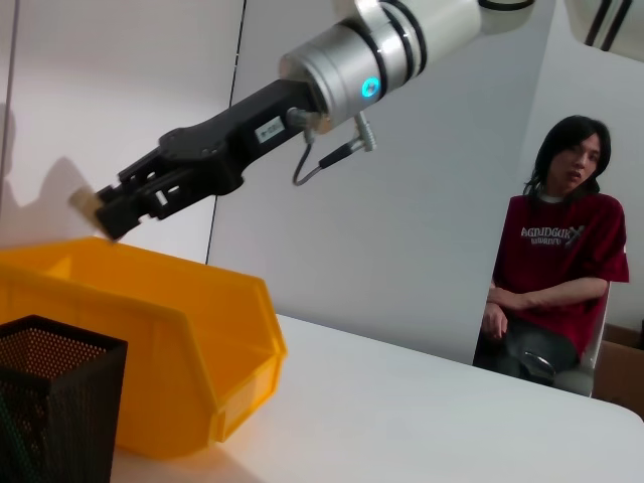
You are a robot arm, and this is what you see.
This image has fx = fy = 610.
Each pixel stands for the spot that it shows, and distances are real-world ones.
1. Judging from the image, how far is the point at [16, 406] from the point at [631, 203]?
279.3 cm
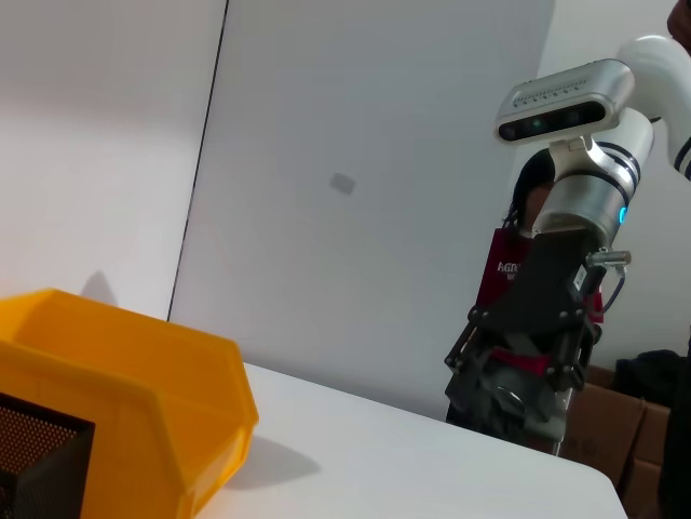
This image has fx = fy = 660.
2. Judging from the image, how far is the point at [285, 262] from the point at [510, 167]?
31.8 cm
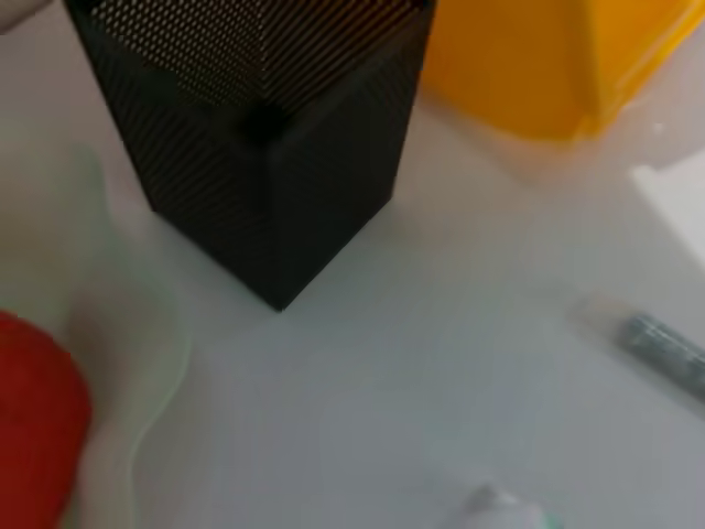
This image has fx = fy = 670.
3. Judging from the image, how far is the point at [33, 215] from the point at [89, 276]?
3.1 cm
